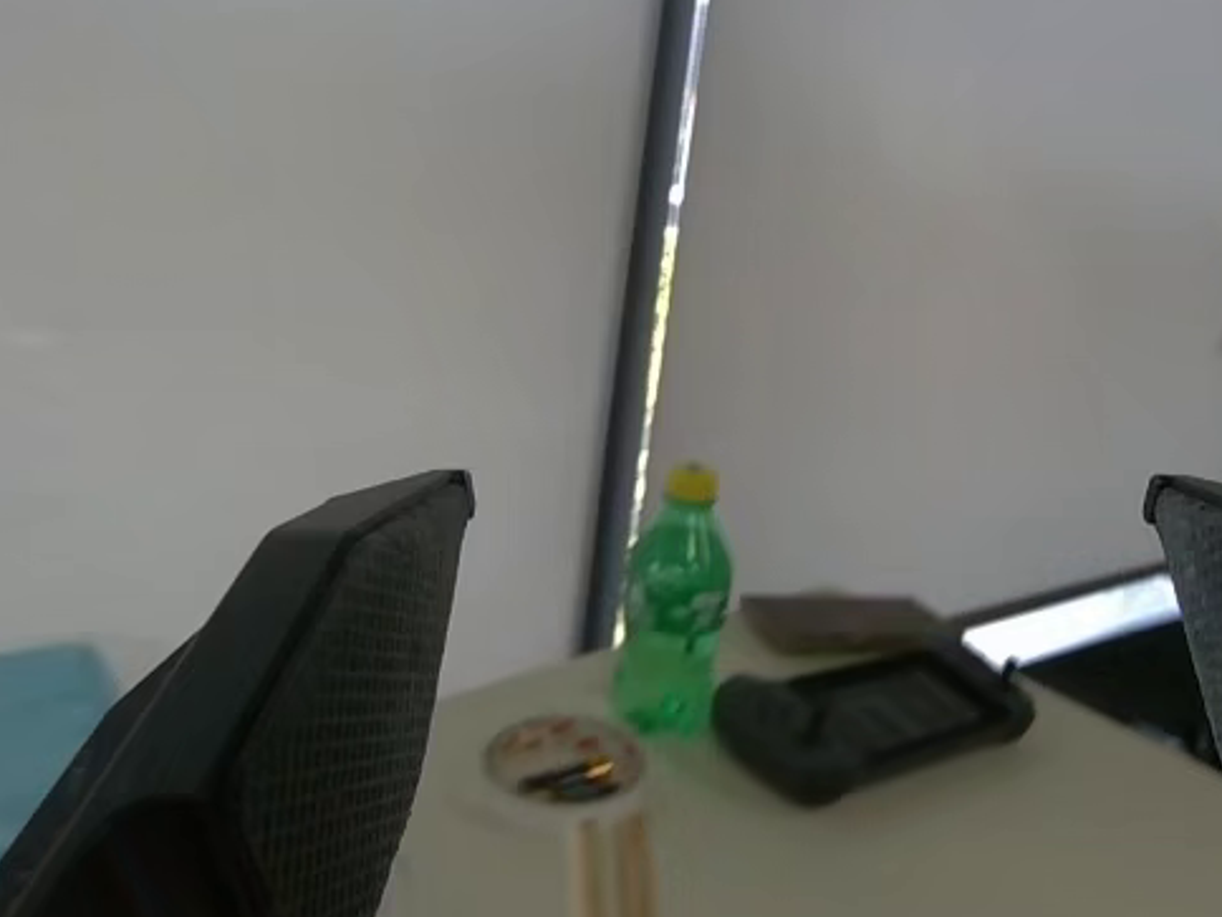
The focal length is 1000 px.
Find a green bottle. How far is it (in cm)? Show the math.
Location: (665, 627)
Edges: (658, 735), (695, 465)
Size in pixels = sqrt((695 - 658)^2 + (735 - 465)^2) = 273 px
True size: about 16.3 cm
Distance from the camera = focal length * true size / size in pixels = 1000 * 16.3 / 273 = 59.7 cm
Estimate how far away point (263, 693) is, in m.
0.062
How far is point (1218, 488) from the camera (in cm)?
9.6
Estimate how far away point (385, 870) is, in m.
0.080
